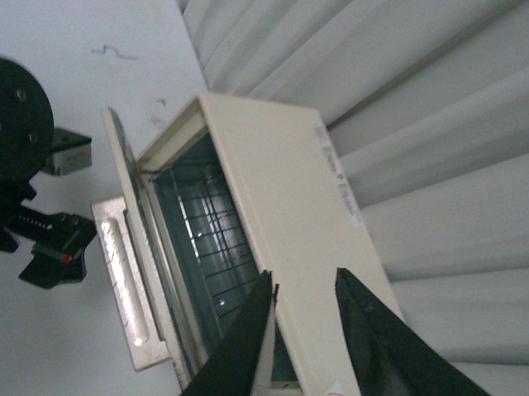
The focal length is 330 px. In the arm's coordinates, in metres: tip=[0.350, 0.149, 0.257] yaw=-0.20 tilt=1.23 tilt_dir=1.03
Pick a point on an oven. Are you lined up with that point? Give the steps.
Oven: pixel (282, 181)
Going straight down, the gripper lands at: (23, 362)
Offset right in the picture: about 0.131 m
Offset up in the picture: about 0.166 m
Picture right, in the arm's axes = (cos(yaw), sin(yaw)) = (cos(-0.20), sin(-0.20)) = (0.980, -0.199)
Picture up, in the arm's axes = (-sin(yaw), cos(yaw)) = (0.199, 0.980)
Move = offset right * picture right + offset up * picture up = 0.131 * (0.980, -0.199) + 0.166 * (0.199, 0.980) = (0.161, 0.137) m
New position = tip + move = (0.350, 0.149) + (0.161, 0.137) = (0.511, 0.286) m
Distance to move = sqrt(0.161^2 + 0.137^2) = 0.211 m
Lined up (within 0.02 m)? 0.211 >= 0.02, so no
